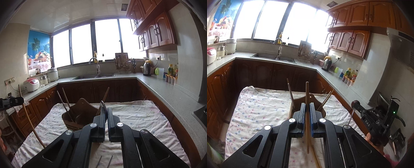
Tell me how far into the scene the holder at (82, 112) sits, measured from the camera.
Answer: about 0.30 m
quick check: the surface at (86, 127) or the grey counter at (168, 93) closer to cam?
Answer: the surface at (86, 127)
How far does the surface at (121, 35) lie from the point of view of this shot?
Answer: about 1.62 m
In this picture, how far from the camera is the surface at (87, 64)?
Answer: about 1.76 m
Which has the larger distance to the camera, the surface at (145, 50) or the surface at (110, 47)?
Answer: the surface at (110, 47)
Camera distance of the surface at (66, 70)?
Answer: about 1.88 m
